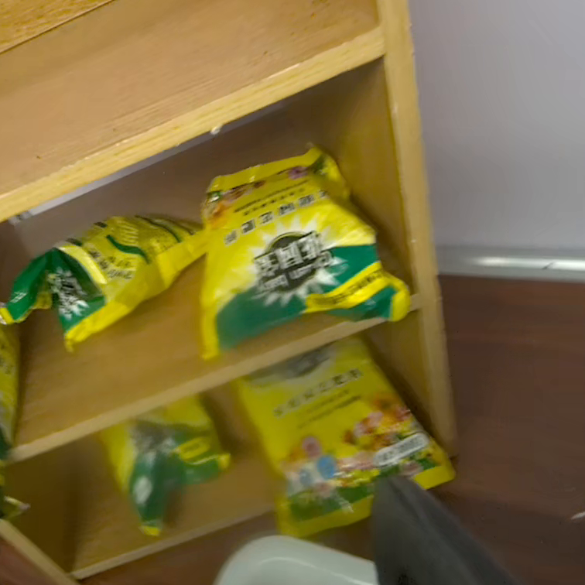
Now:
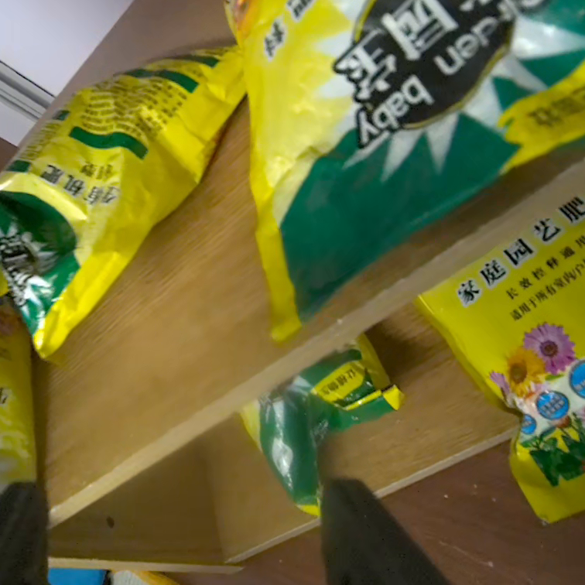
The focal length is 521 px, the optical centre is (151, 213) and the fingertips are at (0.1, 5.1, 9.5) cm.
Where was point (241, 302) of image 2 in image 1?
[178, 351]
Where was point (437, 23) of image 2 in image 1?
[296, 258]
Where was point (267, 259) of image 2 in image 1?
[204, 327]
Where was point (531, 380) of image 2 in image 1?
[298, 461]
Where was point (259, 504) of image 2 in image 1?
[108, 535]
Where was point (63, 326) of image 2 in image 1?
[85, 332]
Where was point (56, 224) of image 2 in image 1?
[88, 280]
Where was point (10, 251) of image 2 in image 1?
[65, 283]
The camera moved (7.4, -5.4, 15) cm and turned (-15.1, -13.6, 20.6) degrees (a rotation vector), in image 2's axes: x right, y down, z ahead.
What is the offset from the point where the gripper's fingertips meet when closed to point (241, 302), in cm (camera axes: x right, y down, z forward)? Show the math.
In image 1: (178, 351)
Lens distortion: small, but non-square pixels can throw off triangulation
Depth ≈ 16.5 cm
Right of the camera ≈ 2.8 cm
Down from the camera ≈ 2.6 cm
Offset = (right, down, depth) − fingertips = (2.8, 2.6, 16.5) − (0.1, 5.1, 9.5) = (2.7, -2.5, 7.0) cm
Would closing now pinch that exact spot? no
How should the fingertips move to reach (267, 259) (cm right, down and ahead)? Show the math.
In image 1: (204, 327)
Lens distortion: small, but non-square pixels can throw off triangulation
Depth ≈ 14.1 cm
Right of the camera = (x − centre x) × depth / focal length = (267 − 151) × 14.1 / 521 = 3.1 cm
Down from the camera = (y − centre y) × depth / focal length = (259 − 213) × 14.1 / 521 = 1.2 cm
Offset = (right, down, depth) − fingertips = (3.1, 1.2, 14.1) − (0.1, 5.1, 9.5) = (3.0, -3.9, 4.6) cm
Would closing now pinch that exact spot? no
